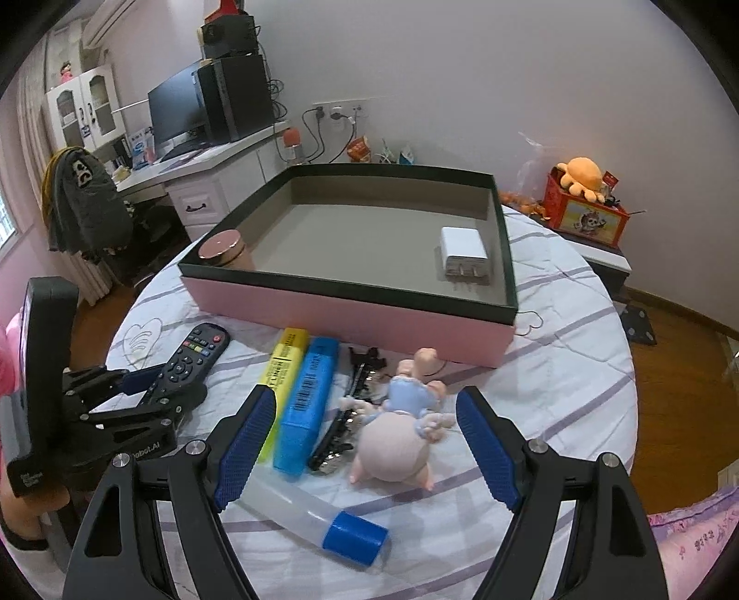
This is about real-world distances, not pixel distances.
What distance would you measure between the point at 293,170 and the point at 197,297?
0.752 feet

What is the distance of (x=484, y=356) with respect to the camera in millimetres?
181

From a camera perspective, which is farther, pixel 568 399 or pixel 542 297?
pixel 542 297

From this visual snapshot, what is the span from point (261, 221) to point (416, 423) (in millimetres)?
296

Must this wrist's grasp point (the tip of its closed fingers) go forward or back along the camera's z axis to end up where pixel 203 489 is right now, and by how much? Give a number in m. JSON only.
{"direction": "back", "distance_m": 0.074}

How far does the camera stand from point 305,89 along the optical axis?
923mm

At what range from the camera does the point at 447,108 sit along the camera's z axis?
839 millimetres

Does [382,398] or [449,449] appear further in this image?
[382,398]

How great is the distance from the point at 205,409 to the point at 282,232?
227 millimetres

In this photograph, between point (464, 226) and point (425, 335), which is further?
point (464, 226)

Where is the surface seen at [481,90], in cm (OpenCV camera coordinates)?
(43.1, -83.3, 73.8)

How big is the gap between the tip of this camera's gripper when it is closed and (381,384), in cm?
6.1

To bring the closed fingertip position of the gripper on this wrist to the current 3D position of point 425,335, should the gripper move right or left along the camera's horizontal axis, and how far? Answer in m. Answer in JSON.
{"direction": "right", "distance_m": 0.039}

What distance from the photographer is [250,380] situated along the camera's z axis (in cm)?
19.9

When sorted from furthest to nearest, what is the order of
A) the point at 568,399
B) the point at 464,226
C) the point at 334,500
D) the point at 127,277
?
the point at 127,277, the point at 464,226, the point at 568,399, the point at 334,500

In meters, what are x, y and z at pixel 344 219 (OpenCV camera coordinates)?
(-0.025, -0.120, 0.337)

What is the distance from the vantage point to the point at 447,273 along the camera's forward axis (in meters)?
0.249

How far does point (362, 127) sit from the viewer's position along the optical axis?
100.1 centimetres

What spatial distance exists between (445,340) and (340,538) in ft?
0.442

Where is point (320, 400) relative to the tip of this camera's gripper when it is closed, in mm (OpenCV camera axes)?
(-29, 17, 45)

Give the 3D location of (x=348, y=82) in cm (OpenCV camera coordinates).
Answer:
(-6.6, -94.4, 86.2)

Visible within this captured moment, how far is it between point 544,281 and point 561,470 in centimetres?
23.1

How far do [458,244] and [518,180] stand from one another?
0.900 m

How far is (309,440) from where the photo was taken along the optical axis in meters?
0.156

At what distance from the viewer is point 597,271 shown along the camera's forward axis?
75.7cm

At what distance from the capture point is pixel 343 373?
0.648 feet

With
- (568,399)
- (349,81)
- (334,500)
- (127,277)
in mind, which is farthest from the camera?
(127,277)
